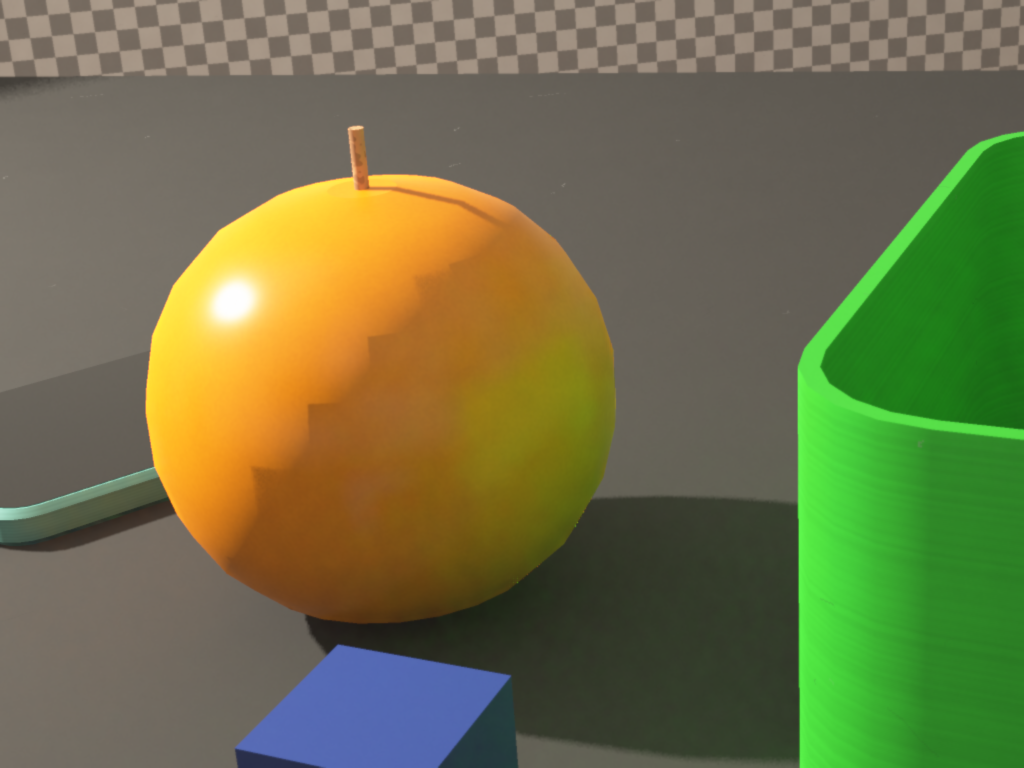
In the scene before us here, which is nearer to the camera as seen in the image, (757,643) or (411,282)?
(411,282)

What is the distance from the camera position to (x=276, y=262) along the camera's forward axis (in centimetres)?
26.3

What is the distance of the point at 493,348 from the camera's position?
0.849ft

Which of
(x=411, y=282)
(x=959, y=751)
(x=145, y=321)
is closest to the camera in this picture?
(x=959, y=751)

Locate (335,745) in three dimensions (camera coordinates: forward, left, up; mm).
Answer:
(213, 22, -46)

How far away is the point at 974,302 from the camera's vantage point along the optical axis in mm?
303

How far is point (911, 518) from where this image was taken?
19.2 centimetres

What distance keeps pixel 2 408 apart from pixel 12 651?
0.100 m

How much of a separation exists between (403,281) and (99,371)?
0.535ft

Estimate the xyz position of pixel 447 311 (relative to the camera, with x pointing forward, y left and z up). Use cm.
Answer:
(25.8, 1.0, 1.1)

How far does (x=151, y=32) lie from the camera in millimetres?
3201

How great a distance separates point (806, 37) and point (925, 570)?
3.329m

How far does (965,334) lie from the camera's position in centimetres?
29.8

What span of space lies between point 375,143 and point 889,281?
0.413 m

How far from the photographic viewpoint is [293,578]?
0.268 m

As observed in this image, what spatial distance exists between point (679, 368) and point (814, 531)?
19.2cm

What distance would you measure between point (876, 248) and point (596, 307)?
20.8 cm

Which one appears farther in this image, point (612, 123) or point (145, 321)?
point (612, 123)

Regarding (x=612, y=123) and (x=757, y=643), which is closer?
(x=757, y=643)

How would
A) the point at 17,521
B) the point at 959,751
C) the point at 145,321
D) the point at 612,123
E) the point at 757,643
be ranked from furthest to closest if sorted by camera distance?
the point at 612,123 > the point at 145,321 > the point at 17,521 > the point at 757,643 > the point at 959,751

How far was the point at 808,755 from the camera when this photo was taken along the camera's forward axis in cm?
22.1

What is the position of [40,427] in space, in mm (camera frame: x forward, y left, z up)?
(369, 103, -10)

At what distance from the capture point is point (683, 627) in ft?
0.939
